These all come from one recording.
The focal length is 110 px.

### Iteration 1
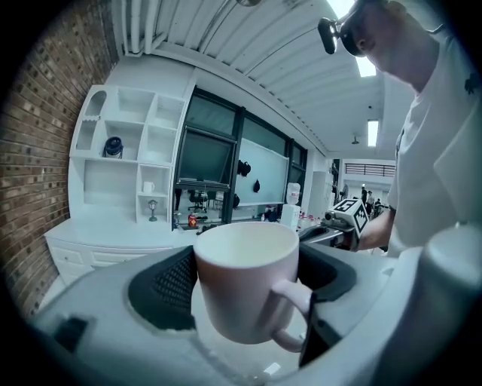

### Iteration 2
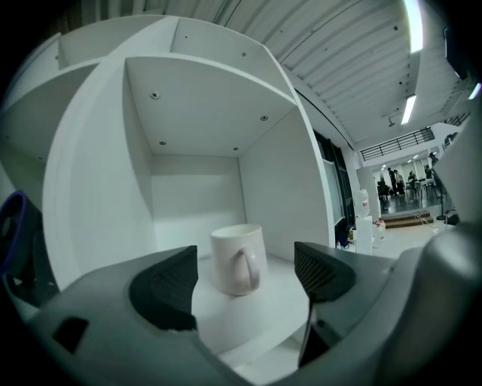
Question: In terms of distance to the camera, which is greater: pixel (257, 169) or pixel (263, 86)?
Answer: Pixel (257, 169)

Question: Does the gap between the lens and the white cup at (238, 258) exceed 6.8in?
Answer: Nope

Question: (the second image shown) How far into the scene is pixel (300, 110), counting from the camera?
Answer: Around 6.3in

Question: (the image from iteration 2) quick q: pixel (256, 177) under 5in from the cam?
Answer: Nope

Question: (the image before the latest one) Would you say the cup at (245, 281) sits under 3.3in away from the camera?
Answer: Yep

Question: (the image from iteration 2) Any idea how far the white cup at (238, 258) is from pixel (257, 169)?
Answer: Around 8.2in

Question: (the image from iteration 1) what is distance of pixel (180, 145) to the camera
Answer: Around 52.8in

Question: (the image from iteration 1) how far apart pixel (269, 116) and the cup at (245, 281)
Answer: Around 105.3in

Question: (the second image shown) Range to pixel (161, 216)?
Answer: Around 9.3in

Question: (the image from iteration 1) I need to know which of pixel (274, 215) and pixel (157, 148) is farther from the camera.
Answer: Pixel (274, 215)

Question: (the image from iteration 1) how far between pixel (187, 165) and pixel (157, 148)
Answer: Around 26.1in

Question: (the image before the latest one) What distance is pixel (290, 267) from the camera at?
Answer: Around 2.4in

